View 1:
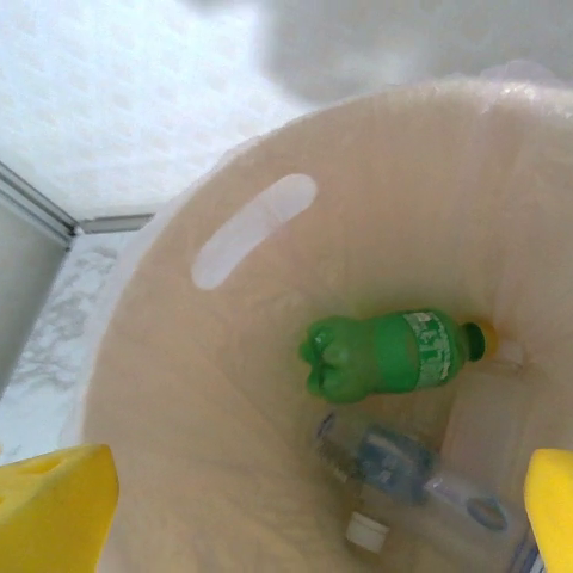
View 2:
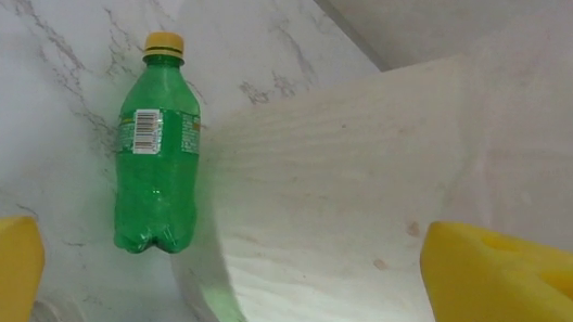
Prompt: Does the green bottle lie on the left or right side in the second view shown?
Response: left

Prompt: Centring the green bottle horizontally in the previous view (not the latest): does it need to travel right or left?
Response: left

